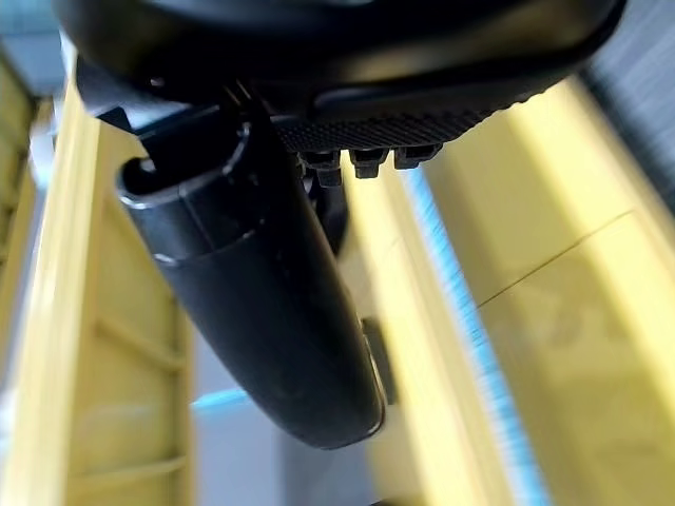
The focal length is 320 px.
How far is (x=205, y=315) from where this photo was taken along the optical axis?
6.4 centimetres

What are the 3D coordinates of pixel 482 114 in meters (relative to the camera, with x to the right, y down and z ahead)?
(0.028, -0.029, 0.061)

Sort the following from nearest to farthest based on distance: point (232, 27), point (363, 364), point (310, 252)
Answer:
point (232, 27) < point (310, 252) < point (363, 364)

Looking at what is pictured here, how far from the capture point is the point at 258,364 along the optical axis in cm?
7.1

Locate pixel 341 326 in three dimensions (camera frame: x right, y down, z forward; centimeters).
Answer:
(0.1, 1.6, 7.8)

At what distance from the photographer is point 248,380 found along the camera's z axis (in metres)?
0.08

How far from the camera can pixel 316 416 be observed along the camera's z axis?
9.1cm

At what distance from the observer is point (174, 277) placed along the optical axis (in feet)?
0.20

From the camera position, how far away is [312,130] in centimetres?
6.6

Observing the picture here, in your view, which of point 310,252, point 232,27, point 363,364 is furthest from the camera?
point 363,364

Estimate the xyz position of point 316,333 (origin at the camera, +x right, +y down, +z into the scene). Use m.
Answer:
(-0.005, 0.016, 0.073)

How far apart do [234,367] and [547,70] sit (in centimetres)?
8.2

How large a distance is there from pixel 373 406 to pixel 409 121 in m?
0.08

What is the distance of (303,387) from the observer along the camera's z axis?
0.08 m

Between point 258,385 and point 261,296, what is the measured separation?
2.7 centimetres

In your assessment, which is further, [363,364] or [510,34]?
[363,364]

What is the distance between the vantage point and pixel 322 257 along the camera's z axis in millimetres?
70

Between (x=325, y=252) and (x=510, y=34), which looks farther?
(x=325, y=252)

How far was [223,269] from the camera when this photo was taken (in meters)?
0.06

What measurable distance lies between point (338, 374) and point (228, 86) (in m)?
0.07

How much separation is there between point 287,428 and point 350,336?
0.117ft

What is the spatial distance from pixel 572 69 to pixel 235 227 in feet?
0.20

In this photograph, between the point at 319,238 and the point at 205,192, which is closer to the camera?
the point at 205,192
